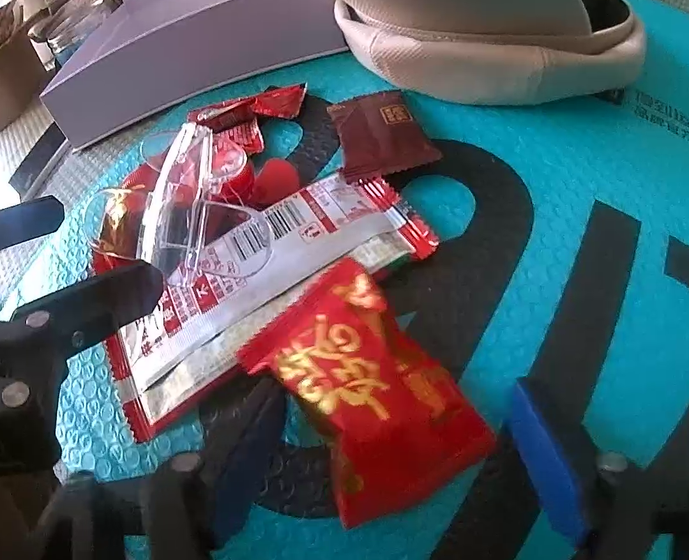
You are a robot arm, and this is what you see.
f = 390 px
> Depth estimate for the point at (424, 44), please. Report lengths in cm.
15.7 centimetres
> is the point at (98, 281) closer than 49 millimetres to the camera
no
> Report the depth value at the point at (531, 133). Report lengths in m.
0.170 metres
